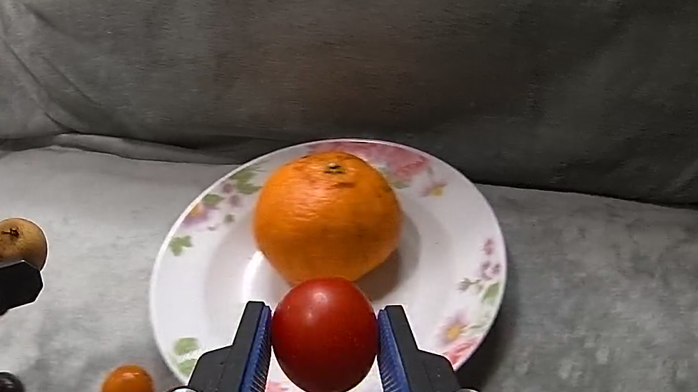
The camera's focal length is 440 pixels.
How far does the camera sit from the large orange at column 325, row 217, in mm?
about 197 mm
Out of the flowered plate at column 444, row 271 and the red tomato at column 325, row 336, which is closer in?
the red tomato
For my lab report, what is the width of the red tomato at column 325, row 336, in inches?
about 1.1 in
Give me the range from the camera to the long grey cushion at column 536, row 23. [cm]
about 19.0 cm
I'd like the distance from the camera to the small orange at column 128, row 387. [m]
about 0.191 m
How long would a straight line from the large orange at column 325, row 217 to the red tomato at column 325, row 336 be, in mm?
about 93 mm
